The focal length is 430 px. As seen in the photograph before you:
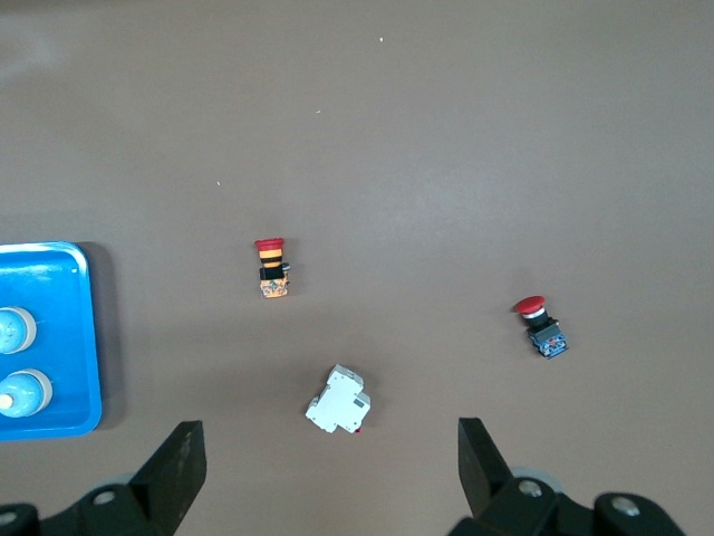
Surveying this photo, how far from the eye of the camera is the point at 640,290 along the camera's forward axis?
0.585 m

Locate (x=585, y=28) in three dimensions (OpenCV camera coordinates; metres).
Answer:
(0.301, -0.321, 0.569)

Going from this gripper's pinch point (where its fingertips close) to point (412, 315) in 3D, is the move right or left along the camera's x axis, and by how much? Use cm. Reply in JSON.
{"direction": "right", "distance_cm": 8.4}

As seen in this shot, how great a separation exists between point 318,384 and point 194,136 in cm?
38.1

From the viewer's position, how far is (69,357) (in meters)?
0.603

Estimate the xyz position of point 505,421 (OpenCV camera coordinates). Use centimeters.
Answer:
(20.4, 21.1, 59.9)

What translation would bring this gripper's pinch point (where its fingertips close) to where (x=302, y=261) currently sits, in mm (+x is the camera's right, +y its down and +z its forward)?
(-66, -71, 429)

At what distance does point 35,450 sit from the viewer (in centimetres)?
61.4

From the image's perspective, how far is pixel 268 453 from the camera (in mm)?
608

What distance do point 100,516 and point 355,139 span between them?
0.542 meters

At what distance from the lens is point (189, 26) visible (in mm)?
579

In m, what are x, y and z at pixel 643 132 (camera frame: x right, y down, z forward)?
(0.381, -0.185, 0.574)

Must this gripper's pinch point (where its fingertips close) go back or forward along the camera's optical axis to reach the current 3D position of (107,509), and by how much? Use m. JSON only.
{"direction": "back", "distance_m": 0.065}

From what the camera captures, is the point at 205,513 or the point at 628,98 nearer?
the point at 628,98

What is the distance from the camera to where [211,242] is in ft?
1.949

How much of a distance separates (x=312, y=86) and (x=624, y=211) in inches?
17.86

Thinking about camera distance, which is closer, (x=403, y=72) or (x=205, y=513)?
(x=403, y=72)

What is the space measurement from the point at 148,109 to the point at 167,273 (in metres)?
0.224

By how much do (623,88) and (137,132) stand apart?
2.162 ft

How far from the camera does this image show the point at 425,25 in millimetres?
573

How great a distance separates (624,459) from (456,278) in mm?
347

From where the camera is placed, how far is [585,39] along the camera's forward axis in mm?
569

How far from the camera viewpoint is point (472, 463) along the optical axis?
12.9cm

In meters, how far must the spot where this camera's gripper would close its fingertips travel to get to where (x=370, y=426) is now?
0.468
